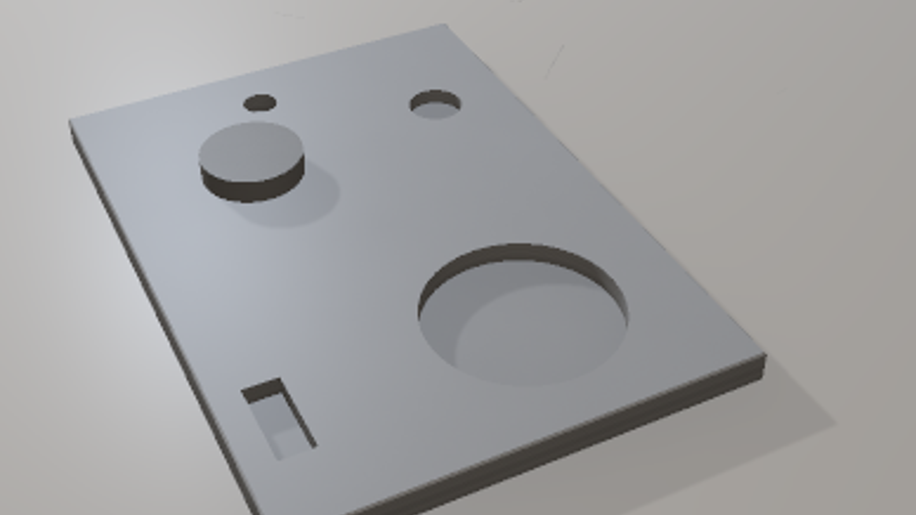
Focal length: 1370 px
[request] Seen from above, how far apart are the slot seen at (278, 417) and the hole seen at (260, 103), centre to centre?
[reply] 0.121 meters
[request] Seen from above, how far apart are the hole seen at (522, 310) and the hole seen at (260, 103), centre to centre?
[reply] 0.111 meters
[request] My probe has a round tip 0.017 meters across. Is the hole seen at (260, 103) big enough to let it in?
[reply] no
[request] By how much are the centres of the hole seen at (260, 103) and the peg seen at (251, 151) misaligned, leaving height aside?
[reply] 0.032 meters
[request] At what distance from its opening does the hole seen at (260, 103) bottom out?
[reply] 0.006 meters
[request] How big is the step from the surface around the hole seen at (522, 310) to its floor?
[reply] 0.006 meters
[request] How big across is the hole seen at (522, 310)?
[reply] 0.049 meters
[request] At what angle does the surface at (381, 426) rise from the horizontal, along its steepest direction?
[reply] 0 degrees
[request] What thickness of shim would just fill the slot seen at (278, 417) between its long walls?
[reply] 0.009 meters
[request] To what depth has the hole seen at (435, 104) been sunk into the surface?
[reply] 0.004 meters
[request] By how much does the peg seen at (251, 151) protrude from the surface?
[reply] 0.006 meters
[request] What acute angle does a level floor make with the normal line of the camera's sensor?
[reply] 40 degrees
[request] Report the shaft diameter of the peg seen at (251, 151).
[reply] 0.027 meters
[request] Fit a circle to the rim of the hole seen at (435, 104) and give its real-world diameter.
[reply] 0.015 meters
